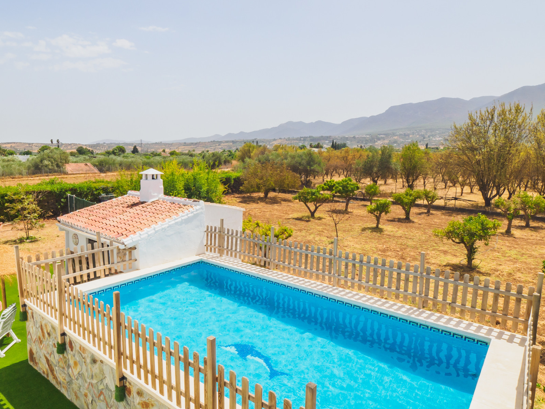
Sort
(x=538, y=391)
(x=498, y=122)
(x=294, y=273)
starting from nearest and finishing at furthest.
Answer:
1. (x=538, y=391)
2. (x=294, y=273)
3. (x=498, y=122)

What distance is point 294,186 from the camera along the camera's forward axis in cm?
3372

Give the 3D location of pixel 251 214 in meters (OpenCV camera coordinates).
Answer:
(-1.51, 0.68, 24.25)

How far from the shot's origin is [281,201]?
1210 inches

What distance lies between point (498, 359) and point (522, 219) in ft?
69.6

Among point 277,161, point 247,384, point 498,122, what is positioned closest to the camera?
point 247,384

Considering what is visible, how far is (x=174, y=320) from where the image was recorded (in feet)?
26.9

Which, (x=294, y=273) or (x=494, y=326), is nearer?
(x=494, y=326)

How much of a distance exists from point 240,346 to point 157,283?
3885mm

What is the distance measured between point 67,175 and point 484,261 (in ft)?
133

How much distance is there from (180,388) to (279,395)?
2.11 metres

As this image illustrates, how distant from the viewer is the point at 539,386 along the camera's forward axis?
18.5 ft

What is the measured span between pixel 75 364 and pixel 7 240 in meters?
13.3

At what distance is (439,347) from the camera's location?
7212 millimetres

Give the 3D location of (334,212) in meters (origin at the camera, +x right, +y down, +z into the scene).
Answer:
(4.10, 0.54, 25.44)

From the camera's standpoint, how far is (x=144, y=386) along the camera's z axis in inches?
185

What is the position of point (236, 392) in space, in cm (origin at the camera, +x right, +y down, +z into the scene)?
(-38, 192, 375)

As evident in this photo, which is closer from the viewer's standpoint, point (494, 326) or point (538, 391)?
point (538, 391)

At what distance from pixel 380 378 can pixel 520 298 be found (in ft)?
10.3

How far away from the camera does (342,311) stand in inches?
337

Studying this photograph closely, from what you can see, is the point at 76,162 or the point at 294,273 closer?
the point at 294,273

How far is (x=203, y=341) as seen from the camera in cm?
735

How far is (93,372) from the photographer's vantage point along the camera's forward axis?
549cm
